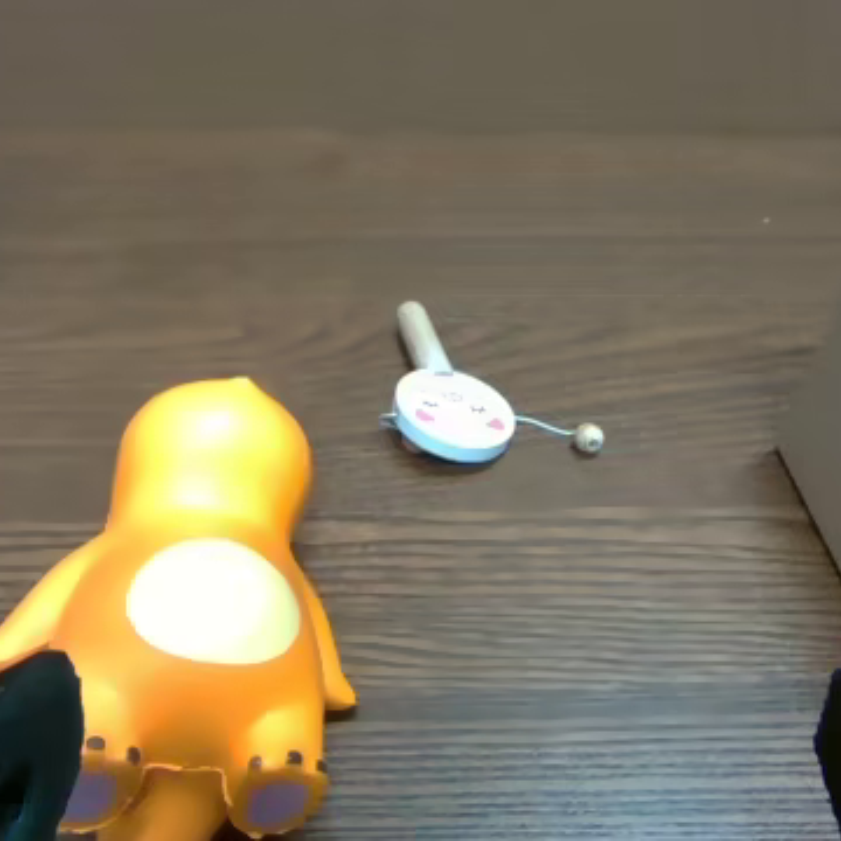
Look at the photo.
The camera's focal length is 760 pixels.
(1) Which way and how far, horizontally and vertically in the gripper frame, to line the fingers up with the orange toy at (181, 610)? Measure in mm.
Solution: left 60, down 38
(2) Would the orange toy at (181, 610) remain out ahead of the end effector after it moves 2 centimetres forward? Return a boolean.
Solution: True
